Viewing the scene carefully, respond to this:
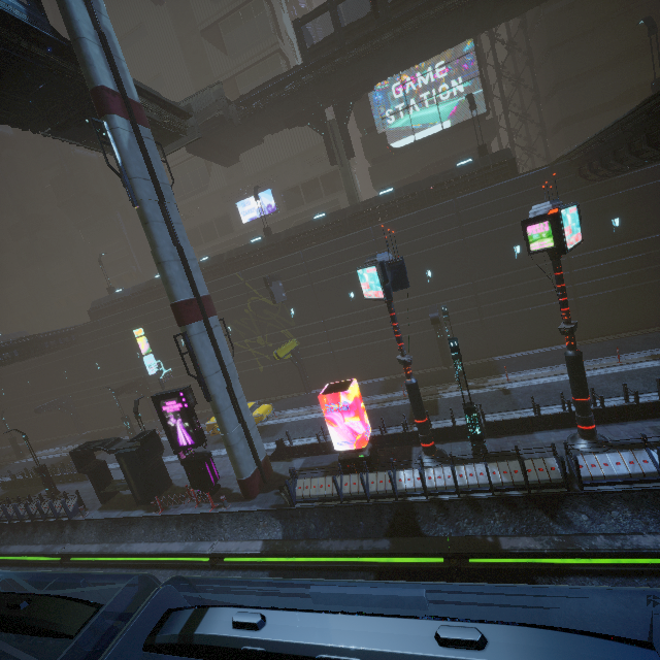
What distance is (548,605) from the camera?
924 centimetres

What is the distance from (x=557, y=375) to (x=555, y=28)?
96.6 feet

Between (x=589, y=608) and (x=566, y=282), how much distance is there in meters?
19.5

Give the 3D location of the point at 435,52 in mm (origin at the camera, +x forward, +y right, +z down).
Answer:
(25297, 8103, -21305)

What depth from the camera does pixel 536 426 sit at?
15.0 m

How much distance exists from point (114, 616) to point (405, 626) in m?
7.39

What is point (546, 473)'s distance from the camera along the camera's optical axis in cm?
1187

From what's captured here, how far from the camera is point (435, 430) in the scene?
53.6 ft

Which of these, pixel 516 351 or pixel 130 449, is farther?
pixel 516 351

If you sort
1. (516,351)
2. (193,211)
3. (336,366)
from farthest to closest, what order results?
1. (193,211)
2. (336,366)
3. (516,351)

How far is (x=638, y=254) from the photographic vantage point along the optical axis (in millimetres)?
21000

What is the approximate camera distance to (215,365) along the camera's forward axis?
15.7 m

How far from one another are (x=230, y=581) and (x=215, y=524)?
3.27 meters

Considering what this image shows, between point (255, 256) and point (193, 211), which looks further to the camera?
point (193, 211)

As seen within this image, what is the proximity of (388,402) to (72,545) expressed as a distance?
19635 mm

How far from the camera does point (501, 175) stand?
73.7ft

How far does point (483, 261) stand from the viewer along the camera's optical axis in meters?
23.7

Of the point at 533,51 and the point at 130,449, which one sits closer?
the point at 130,449

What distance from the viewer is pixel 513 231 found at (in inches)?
886

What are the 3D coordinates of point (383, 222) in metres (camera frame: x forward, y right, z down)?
(25.08, 4.04, -8.19)

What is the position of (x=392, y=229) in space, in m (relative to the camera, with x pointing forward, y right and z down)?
(24.61, 4.65, -7.50)

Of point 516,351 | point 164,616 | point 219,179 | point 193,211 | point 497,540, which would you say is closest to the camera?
point 164,616

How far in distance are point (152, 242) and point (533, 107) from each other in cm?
3954
